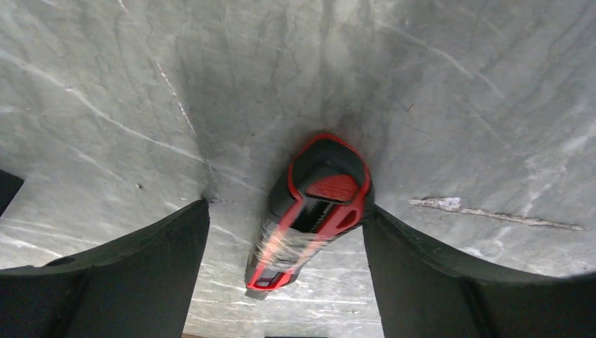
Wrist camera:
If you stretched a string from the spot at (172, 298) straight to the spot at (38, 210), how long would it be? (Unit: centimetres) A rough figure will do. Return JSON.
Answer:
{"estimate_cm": 11}
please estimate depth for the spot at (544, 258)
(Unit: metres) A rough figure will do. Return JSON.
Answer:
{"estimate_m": 0.20}
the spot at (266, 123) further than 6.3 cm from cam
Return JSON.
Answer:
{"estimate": true}
